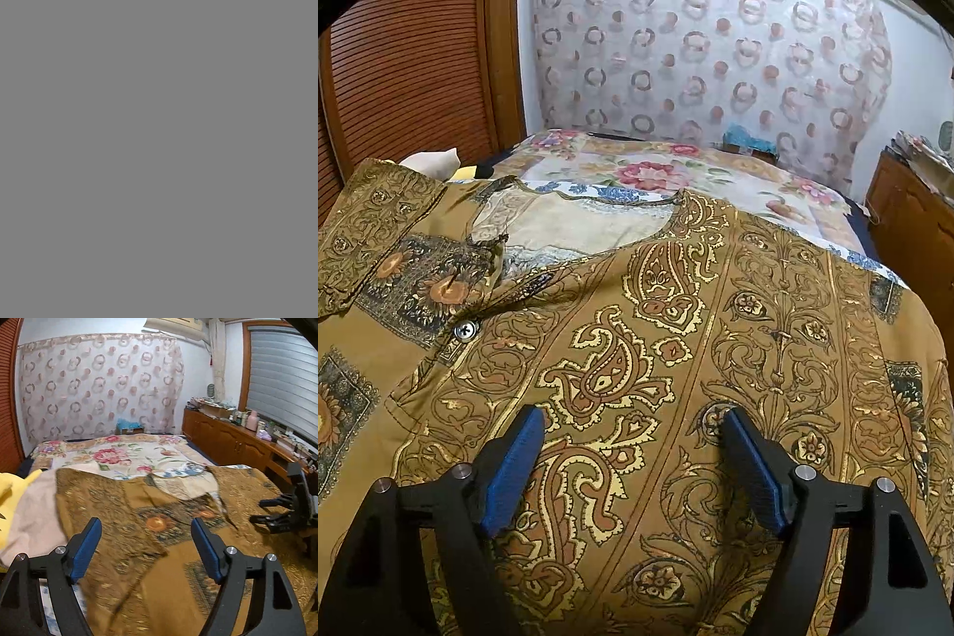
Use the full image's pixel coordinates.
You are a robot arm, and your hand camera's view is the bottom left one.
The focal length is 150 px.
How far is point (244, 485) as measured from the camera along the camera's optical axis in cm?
38.6

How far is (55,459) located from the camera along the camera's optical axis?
34.16 inches

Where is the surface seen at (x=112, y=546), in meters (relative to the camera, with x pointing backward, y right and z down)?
(-0.176, -0.060, 0.090)

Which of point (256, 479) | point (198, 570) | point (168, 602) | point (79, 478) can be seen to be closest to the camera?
point (168, 602)

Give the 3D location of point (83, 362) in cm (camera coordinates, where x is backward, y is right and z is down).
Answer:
(-126.7, -86.3, -140.8)

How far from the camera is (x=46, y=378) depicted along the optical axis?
1.156 m

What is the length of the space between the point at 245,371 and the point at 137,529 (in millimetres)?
2210

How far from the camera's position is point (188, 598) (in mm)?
142

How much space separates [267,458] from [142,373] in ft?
5.704

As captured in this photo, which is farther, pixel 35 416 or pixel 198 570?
pixel 35 416

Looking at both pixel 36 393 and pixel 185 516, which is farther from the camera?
pixel 36 393

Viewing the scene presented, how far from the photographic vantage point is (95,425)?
1.766 metres

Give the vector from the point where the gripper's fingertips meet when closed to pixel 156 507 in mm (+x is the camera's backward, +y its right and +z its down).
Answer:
(-147, 7, 17)

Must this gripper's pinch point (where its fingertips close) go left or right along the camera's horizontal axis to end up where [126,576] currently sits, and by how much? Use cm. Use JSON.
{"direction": "left", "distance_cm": 2.6}

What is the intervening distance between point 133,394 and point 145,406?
227 millimetres

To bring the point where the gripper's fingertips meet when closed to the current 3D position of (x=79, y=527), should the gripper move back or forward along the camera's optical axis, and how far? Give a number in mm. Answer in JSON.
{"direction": "forward", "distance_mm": 37}

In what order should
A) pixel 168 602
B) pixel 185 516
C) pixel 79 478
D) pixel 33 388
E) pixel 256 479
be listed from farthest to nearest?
pixel 33 388
pixel 256 479
pixel 185 516
pixel 79 478
pixel 168 602

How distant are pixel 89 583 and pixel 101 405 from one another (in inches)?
77.24

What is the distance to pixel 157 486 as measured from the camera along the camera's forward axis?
0.328 m

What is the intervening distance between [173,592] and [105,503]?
6.87 inches

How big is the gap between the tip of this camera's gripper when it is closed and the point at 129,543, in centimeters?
9.3

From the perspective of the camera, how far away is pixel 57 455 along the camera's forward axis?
918 mm

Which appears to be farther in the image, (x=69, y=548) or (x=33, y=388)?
(x=33, y=388)

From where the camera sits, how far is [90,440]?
119.3 cm

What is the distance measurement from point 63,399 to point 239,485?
77.82 inches

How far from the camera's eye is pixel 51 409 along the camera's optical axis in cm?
140.1

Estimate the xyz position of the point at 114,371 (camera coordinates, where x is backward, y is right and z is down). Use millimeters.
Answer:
(-1497, -523, -1325)
